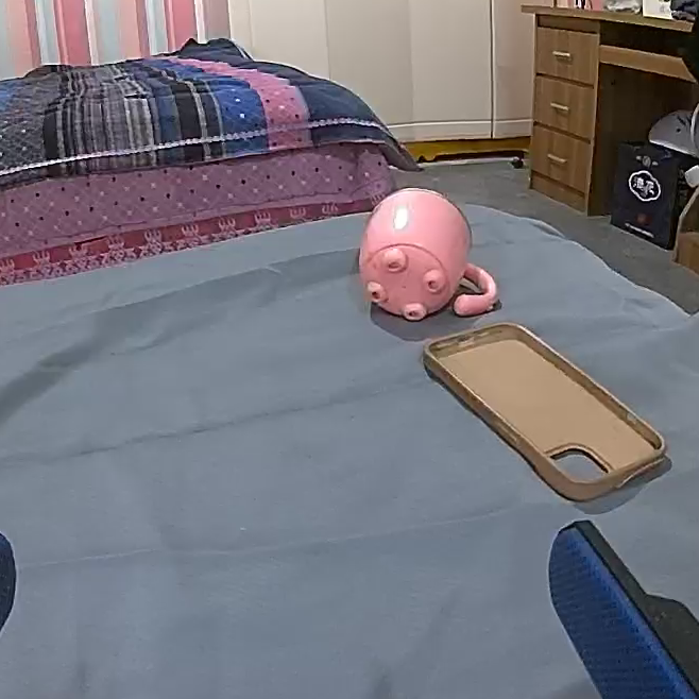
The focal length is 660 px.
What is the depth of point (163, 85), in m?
1.377
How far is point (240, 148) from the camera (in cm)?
123.4
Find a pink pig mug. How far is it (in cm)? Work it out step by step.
Position in the image: (416, 240)
Edge pixels: (419, 189), (431, 314)
Apparent size = √((431 − 419)² + (314 − 189)²) = 126 px
True size ≈ 8.8 cm
Depth = focal length × true size ÷ apparent size = 660 × 8.8 ÷ 126 = 46.1 cm
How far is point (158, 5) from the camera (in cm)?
279.4
